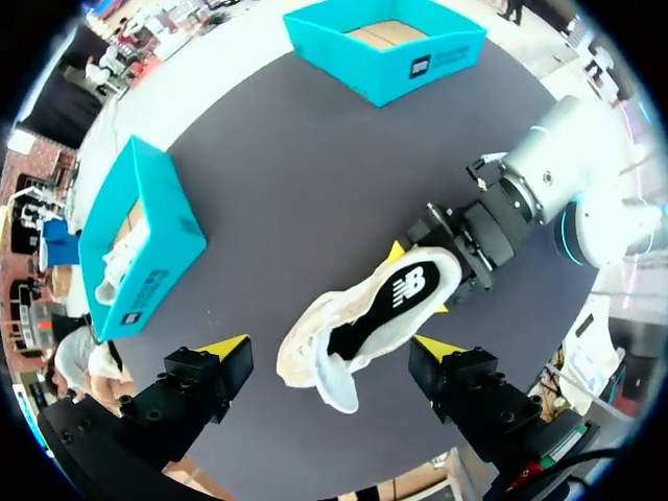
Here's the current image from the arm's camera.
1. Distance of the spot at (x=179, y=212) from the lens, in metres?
about 0.329 m
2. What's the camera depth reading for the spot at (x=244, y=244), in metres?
about 0.361 m
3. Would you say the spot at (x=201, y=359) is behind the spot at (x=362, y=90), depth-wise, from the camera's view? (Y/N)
N
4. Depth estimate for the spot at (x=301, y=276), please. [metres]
about 0.344 m
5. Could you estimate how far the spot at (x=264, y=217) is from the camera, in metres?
about 0.359 m
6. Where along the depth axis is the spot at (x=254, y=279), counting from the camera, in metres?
about 0.355 m
